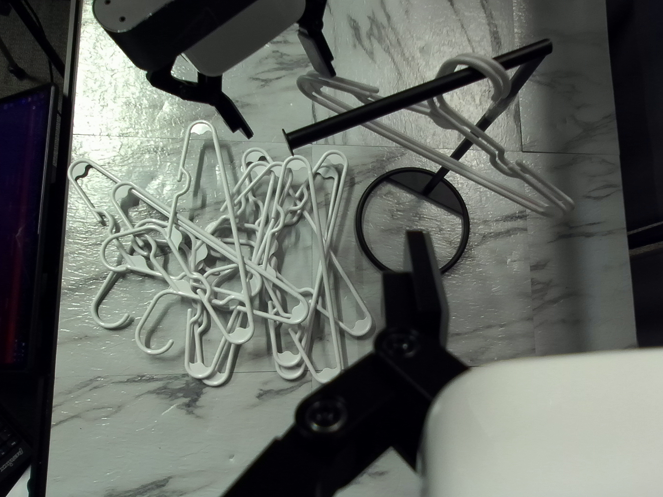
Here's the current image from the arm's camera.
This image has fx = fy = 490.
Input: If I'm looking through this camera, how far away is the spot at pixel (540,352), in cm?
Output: 66.0 centimetres
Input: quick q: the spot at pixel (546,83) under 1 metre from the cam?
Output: yep
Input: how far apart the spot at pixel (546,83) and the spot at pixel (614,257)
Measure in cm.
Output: 28.1 centimetres
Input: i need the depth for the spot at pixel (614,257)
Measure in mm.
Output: 693 millimetres
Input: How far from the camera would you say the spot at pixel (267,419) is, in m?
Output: 0.619 metres
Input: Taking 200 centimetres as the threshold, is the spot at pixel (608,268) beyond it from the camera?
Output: nope
